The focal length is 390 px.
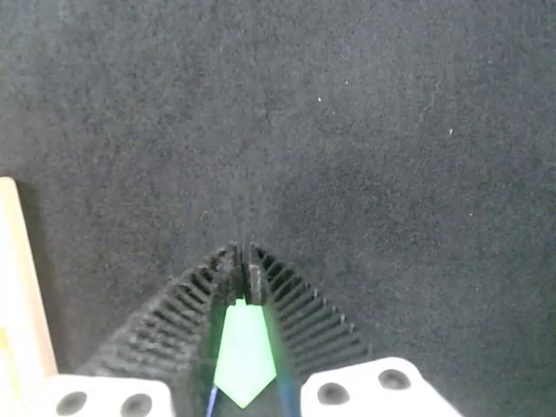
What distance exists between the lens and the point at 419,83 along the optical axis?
0.139m

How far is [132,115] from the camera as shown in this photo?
0.142 meters

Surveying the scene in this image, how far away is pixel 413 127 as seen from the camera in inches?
5.51

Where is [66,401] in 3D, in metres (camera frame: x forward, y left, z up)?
(0.071, 0.037, -0.036)

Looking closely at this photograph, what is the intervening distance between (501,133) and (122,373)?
0.139 metres

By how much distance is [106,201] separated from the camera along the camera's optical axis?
14.6 centimetres

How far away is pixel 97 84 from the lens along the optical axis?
141 millimetres

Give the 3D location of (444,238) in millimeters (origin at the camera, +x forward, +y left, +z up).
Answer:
(143, -62, -13)

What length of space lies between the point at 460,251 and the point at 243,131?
3.51 inches

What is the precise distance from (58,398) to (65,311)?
0.089 metres

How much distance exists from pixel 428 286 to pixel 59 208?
0.454 ft

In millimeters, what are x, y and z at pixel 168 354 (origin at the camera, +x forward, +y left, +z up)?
(83, 22, -32)

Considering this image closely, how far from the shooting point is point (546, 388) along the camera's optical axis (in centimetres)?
14.7

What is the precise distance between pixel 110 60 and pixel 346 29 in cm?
8.3

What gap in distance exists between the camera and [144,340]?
3.38 inches

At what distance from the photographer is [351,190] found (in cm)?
14.2

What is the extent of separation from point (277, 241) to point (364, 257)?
32 millimetres

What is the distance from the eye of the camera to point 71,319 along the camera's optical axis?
0.151 meters
